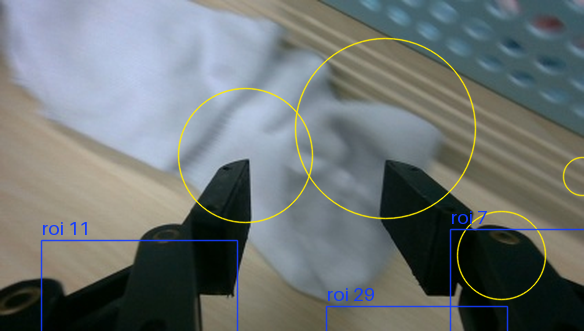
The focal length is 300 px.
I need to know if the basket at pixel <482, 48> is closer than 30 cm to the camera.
yes
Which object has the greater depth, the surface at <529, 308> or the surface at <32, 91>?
surface at <32, 91>
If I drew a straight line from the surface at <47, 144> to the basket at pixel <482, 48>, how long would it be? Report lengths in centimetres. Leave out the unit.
22.5
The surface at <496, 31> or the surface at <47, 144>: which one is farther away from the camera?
surface at <47, 144>
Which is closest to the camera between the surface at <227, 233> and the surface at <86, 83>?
surface at <227, 233>
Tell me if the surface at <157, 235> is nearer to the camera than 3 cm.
no
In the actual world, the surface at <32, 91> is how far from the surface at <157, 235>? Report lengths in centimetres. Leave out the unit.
16.5
